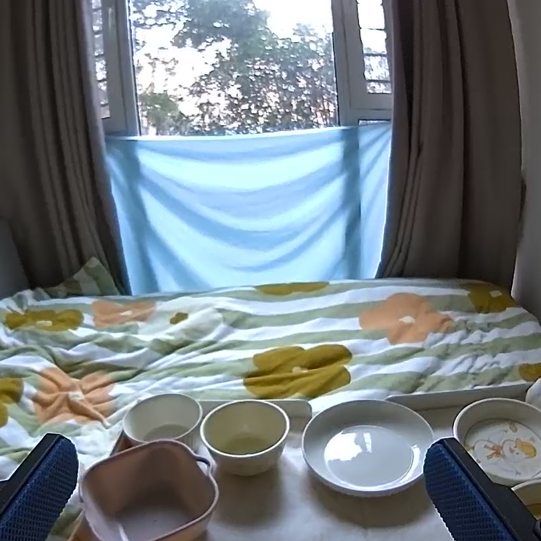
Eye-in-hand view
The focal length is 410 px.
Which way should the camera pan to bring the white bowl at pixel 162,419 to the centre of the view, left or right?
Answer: Left
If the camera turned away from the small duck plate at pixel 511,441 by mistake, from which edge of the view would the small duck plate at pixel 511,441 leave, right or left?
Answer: Right
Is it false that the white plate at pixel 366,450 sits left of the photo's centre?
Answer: Yes
